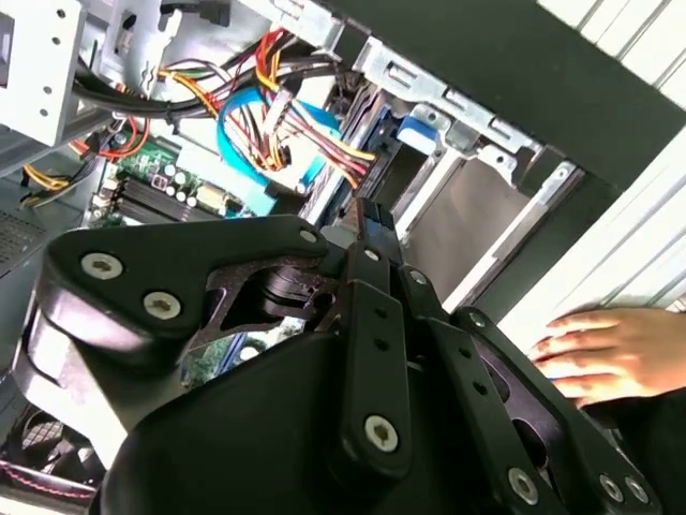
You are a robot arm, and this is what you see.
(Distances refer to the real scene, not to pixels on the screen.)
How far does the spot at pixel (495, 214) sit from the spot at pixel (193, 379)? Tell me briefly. Around 14.1 inches.
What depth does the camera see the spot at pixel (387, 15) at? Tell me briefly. Roughly 5.6 inches from the viewpoint.
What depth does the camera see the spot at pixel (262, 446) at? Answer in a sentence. Its depth is about 2.4 inches.
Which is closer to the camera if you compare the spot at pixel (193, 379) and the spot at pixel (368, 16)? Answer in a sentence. The spot at pixel (368, 16) is closest.
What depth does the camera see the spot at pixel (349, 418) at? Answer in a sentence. It's about 2.5 inches away.
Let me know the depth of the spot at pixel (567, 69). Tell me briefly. Estimated at 5.9 inches.
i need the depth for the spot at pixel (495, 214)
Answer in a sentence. I'd estimate 9.6 inches.
